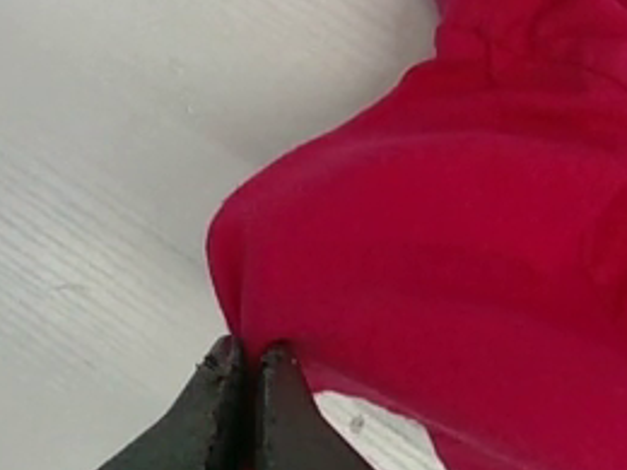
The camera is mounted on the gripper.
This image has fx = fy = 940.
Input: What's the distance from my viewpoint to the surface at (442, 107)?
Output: The estimated depth of the surface at (442, 107) from the camera is 23.5 centimetres.
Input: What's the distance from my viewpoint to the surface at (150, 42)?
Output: The estimated depth of the surface at (150, 42) from the camera is 27.0 centimetres.
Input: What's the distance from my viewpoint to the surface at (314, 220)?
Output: The estimated depth of the surface at (314, 220) from the camera is 20.1 centimetres.
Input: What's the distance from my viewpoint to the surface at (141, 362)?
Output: The estimated depth of the surface at (141, 362) from the camera is 28.0 centimetres.
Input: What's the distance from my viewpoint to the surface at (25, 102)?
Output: The estimated depth of the surface at (25, 102) from the camera is 27.1 centimetres.
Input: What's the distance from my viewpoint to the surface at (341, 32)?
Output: The estimated depth of the surface at (341, 32) from the camera is 27.0 centimetres.
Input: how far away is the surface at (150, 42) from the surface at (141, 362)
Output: The 3D distance between the surface at (141, 362) and the surface at (150, 42) comes to 9.4 centimetres.
